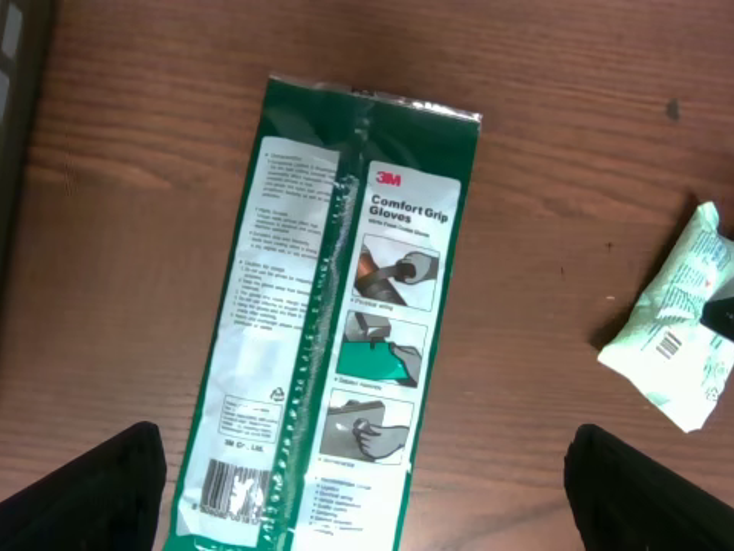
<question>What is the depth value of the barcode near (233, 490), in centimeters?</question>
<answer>Roughly 27.8 centimeters.</answer>
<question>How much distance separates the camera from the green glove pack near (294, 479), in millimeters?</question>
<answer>Somewhere near 282 millimeters.</answer>
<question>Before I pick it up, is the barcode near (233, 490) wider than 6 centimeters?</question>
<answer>No</answer>
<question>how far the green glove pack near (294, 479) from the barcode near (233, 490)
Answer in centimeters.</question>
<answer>Close to 3.4 centimeters.</answer>
